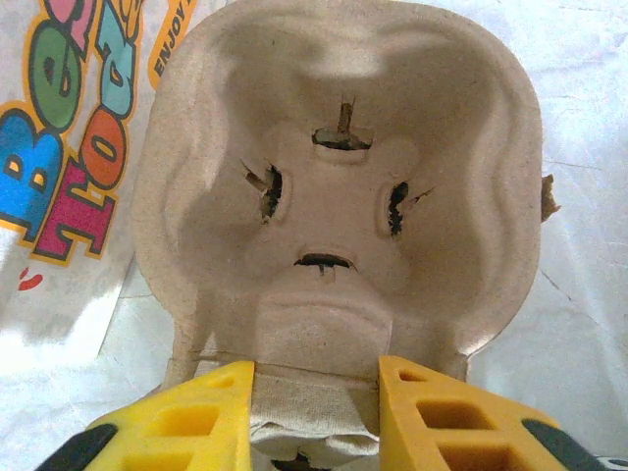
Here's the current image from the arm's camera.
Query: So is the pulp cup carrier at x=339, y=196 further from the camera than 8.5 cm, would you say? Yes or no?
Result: Yes
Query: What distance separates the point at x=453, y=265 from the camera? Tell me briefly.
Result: About 10.8 cm.
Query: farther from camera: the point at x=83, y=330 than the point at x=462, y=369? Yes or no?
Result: Yes
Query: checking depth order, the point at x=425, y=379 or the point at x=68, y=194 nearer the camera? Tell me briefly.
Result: The point at x=425, y=379 is the nearer one.
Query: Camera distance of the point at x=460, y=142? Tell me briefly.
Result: 11.5 cm.
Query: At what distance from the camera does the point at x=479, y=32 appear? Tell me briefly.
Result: About 10.7 cm from the camera.
